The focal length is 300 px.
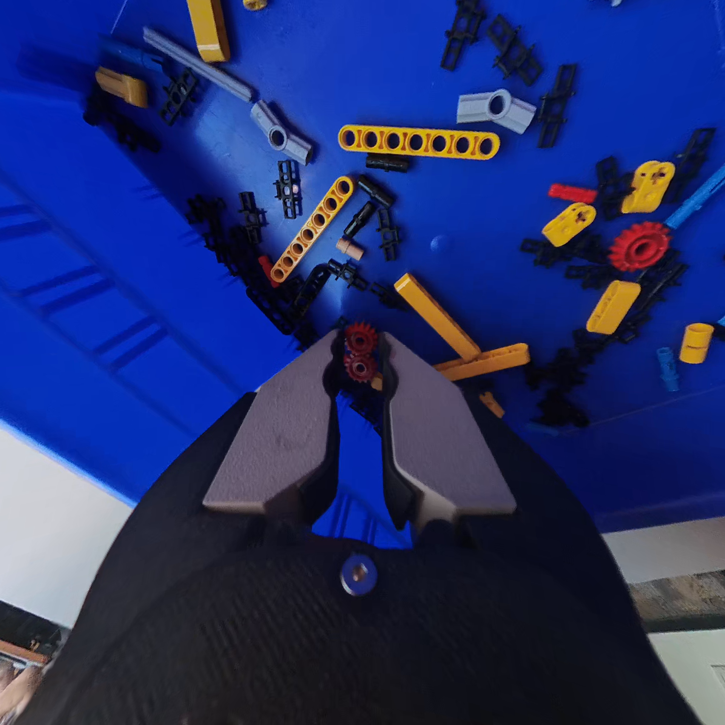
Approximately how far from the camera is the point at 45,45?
99 mm

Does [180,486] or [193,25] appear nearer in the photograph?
[180,486]

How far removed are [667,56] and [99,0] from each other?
0.178 meters

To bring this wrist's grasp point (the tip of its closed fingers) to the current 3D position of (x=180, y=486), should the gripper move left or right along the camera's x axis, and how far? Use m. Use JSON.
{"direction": "left", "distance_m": 0.040}

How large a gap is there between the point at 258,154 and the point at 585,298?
0.500ft

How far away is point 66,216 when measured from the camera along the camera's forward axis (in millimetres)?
106

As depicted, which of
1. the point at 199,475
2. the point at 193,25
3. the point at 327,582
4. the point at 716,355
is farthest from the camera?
the point at 716,355

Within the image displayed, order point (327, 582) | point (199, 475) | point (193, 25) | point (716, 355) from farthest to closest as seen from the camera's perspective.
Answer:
point (716, 355) > point (193, 25) > point (199, 475) > point (327, 582)

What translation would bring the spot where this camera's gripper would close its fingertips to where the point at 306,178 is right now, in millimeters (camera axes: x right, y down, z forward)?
(-23, -61, -26)

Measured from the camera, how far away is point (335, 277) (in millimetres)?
148

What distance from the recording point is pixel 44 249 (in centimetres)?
9.8

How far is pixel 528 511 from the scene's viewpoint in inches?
2.47

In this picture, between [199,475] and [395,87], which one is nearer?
[199,475]

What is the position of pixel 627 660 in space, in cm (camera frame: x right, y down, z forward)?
(3.8, 4.3, 4.4)

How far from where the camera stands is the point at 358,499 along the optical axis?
161mm

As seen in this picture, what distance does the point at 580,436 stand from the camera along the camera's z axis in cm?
17.0

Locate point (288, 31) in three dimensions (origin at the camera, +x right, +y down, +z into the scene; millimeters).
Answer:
(-25, -111, 102)

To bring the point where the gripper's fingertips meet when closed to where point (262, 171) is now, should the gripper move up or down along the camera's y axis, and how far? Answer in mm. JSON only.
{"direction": "up", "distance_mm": 65}

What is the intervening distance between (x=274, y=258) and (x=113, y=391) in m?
0.086

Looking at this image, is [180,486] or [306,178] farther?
[306,178]

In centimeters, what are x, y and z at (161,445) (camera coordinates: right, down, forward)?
(-6.8, 2.8, 10.3)

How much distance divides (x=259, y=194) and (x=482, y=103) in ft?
0.300

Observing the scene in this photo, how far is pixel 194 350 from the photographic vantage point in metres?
0.124

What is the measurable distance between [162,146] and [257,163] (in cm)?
4.3

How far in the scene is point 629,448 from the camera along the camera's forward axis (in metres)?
0.152

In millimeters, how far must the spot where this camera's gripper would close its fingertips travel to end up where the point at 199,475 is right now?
99
